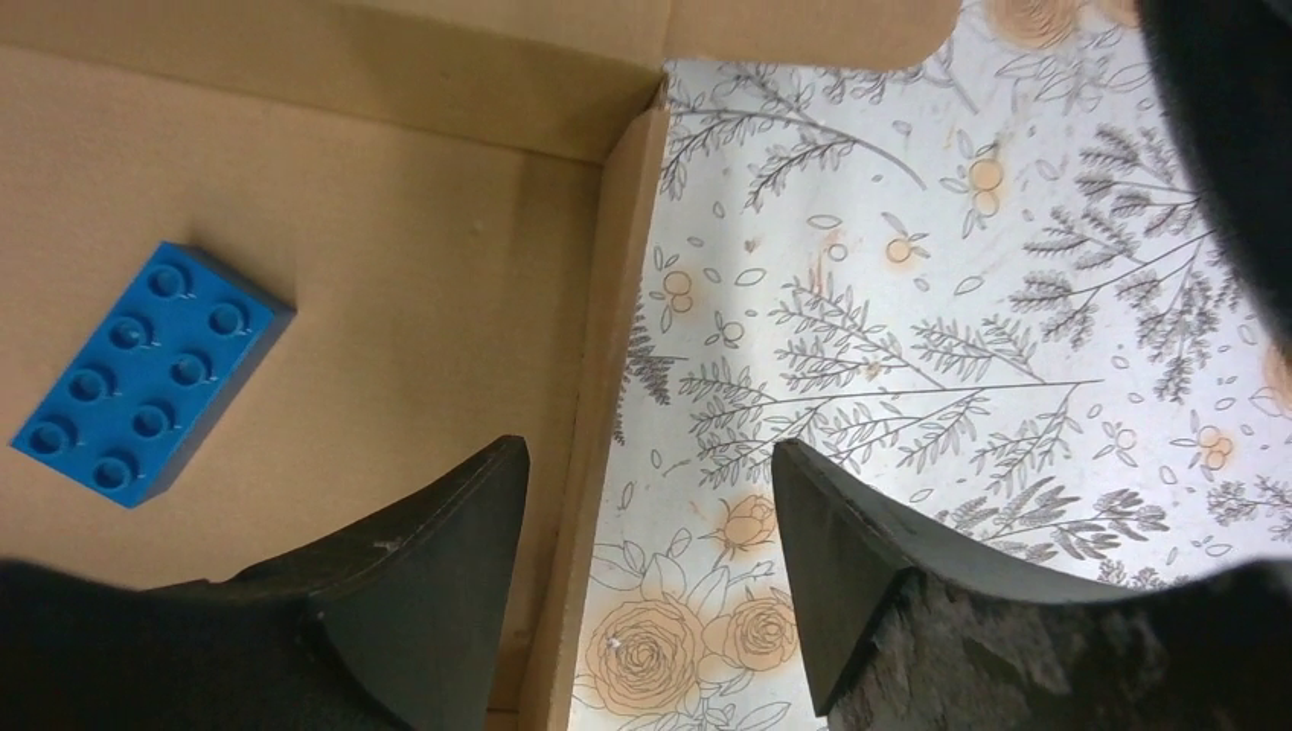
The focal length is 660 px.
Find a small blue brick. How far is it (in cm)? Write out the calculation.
Position in the image: (122, 419)
Opposite edges: (76, 482), (231, 272)
Size in the image = sqrt((231 - 76)**2 + (482 - 272)**2) = 261 px
Real size ~ 6.7 cm
Depth = focal length * real size / size in the image = 660 * 6.7 / 261 = 16.9 cm
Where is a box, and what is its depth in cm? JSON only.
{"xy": [396, 148], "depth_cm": 19.8}
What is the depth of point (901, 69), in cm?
21.6
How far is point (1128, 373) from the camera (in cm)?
24.5
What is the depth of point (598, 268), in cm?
19.6
